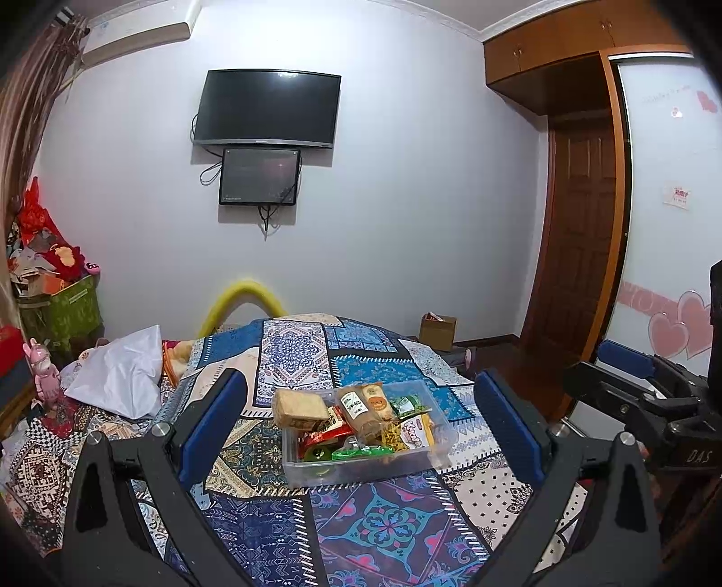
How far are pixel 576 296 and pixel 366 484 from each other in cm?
195.2

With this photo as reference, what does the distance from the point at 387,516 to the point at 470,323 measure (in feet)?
6.125

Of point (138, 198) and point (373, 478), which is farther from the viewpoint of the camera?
point (138, 198)

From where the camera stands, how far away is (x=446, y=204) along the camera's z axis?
162.0 cm

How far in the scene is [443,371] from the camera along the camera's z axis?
27.43 inches

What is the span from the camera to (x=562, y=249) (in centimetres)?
165.7

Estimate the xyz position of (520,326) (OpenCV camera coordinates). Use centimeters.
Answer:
(137.3, 30.4, 211.0)

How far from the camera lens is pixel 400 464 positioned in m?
0.347

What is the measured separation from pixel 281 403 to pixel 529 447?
350mm

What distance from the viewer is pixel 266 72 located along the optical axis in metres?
1.021

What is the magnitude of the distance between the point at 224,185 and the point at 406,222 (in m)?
1.019

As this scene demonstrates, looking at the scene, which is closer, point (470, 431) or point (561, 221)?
point (470, 431)

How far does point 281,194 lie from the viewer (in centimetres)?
125.2

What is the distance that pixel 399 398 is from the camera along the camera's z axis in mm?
444

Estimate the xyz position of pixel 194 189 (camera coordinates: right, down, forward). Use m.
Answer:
(-0.855, -0.521, 1.163)

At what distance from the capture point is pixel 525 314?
2063 millimetres

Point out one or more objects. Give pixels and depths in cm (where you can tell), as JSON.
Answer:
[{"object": "television", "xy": [266, 109], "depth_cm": 109.3}, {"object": "door", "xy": [578, 230], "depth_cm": 150.4}, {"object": "clear plastic box", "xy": [367, 468]}, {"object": "brown bottle-shaped packet", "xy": [357, 411], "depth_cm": 36.4}, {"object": "patchwork bedspread", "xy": [289, 348], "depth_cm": 64.6}, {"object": "smaller screen", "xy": [260, 176], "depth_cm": 119.0}]

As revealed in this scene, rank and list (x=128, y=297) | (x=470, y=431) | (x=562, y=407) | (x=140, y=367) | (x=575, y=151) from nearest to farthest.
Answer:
(x=470, y=431) → (x=140, y=367) → (x=562, y=407) → (x=128, y=297) → (x=575, y=151)
